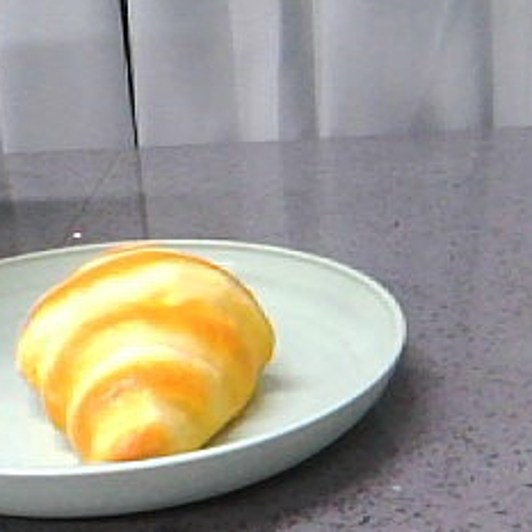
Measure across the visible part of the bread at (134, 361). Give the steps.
Actual size ≈ 7.5 cm
Opposite edges: (52, 424), (240, 283)
Size in pixels = √((240 − 52)² + (424 − 283)²) = 235 px
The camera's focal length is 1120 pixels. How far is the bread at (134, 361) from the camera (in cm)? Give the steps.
Distance from the camera = focal length × actual size ÷ size in pixels = 1120 × 7.5 ÷ 235 = 35.7 cm
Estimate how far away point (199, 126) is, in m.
0.746
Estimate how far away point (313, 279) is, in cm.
42.9
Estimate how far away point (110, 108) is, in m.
0.744
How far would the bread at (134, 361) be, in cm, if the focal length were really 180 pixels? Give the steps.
Distance from the camera = focal length × actual size ÷ size in pixels = 180 × 7.5 ÷ 235 = 5.7 cm
